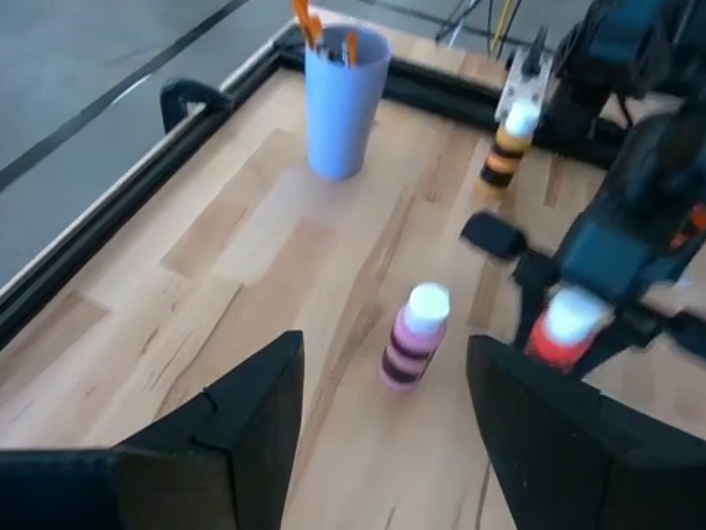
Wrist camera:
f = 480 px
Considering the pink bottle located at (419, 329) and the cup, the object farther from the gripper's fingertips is the cup.
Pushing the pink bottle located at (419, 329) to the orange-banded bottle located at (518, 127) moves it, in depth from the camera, farther
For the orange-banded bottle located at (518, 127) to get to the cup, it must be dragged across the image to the left.
